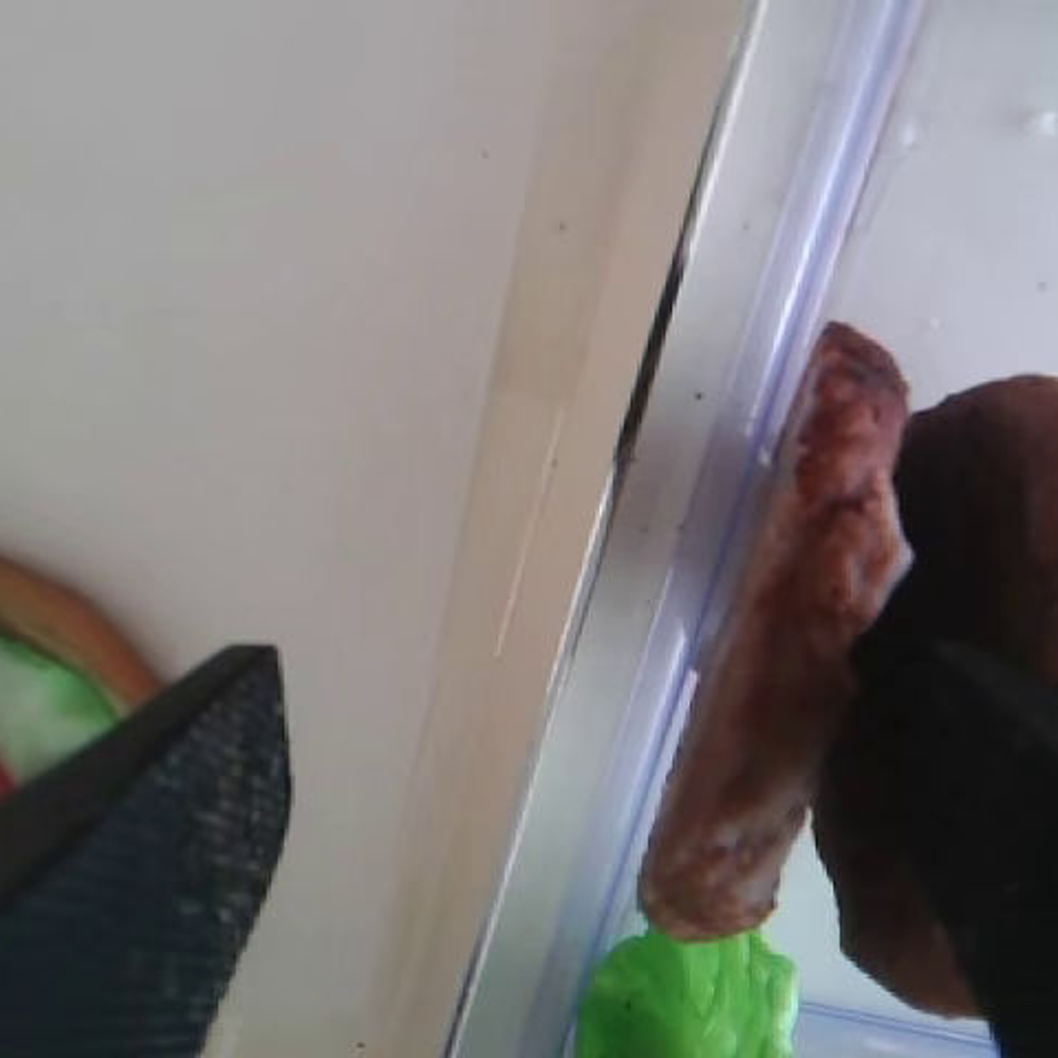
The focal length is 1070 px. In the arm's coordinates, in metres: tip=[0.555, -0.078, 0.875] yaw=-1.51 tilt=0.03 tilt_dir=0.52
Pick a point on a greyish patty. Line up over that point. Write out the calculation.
Greyish patty: pixel (785, 638)
Spot straight below the gripper: (603, 470)
Error right in the image ≈ 0.021 m
Error up in the image ≈ 0.010 m (as if seen from straight overhead; perspective puts the point's pixel below the landing spot)
Image right, in the arm's axes = (cos(yaw), sin(yaw)) = (cos(-1.51), sin(-1.51)) = (0.061, -0.998)
Image up, in the arm's axes = (-sin(yaw), cos(yaw)) = (0.998, 0.061)
Move = error right × image right + error up × image up = 0.021 × (0.061, -0.998) + 0.010 × (0.998, 0.061) = (0.011, -0.020) m
Target = tip + move = (0.555, -0.078) + (0.011, -0.020) = (0.566, -0.098) m
Length of the move = √(0.011² + (-0.020)²) = 0.023 m
Lined up before moving (within 0.02 m)? 0.023 ≥ 0.02, so no
